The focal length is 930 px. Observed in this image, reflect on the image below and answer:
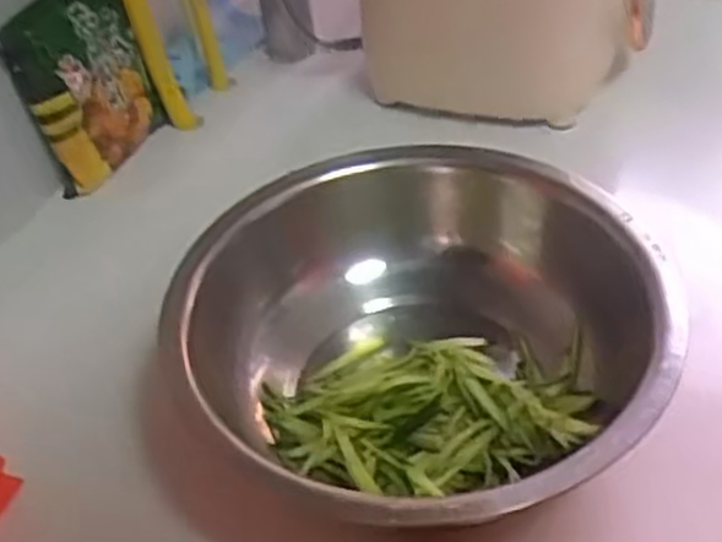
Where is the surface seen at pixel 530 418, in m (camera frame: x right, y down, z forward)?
(0.094, 0.082, 0.519)

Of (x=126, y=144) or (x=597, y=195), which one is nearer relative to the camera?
(x=597, y=195)

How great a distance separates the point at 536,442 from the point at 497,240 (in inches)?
5.72

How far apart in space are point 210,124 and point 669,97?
18.60 inches

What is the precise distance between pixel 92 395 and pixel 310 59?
377 mm

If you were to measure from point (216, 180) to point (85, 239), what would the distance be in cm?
13.4

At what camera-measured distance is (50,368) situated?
709 millimetres

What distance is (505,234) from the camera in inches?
23.81

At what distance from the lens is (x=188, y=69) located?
0.88 meters

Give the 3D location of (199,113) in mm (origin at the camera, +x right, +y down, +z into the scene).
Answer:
(-146, -142, 840)

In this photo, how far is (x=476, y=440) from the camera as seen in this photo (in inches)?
20.14

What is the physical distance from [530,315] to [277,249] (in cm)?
17.5

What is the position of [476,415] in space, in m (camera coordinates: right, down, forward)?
(0.064, 0.080, 0.518)

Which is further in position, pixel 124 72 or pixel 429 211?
pixel 124 72

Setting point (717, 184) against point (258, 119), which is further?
point (717, 184)

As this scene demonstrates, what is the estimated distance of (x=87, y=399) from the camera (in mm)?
719

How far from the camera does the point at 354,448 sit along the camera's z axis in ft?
1.69

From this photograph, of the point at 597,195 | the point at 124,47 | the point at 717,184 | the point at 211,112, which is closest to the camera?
the point at 597,195

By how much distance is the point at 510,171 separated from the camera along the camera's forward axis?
1.965 feet

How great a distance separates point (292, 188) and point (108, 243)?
0.697ft

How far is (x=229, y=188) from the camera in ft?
2.68

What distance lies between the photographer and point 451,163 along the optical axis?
62.2cm

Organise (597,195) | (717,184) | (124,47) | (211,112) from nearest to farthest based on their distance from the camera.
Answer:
1. (597,195)
2. (124,47)
3. (211,112)
4. (717,184)
